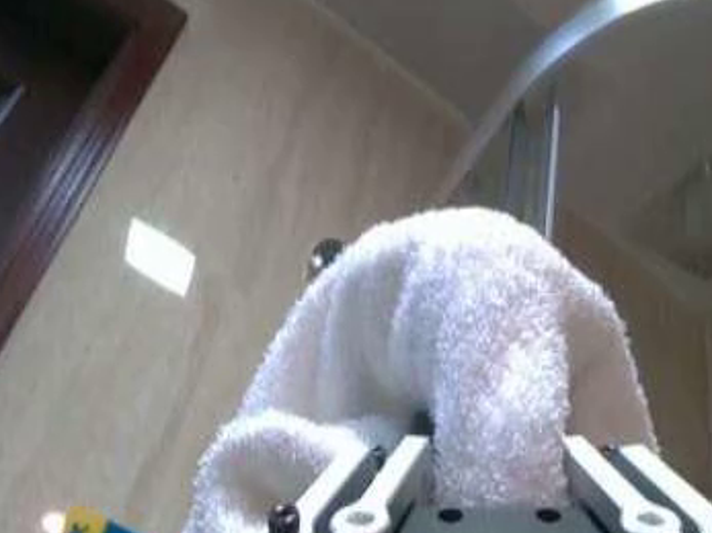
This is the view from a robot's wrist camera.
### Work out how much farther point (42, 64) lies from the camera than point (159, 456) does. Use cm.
30.6 centimetres

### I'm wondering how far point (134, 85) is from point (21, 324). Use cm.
40.0 centimetres

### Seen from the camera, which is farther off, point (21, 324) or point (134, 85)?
point (134, 85)

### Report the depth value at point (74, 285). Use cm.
114.4 centimetres

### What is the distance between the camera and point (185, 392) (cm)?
112.6 centimetres

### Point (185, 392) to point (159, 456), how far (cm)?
8.5 centimetres

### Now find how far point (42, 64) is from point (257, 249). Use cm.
51.8 centimetres

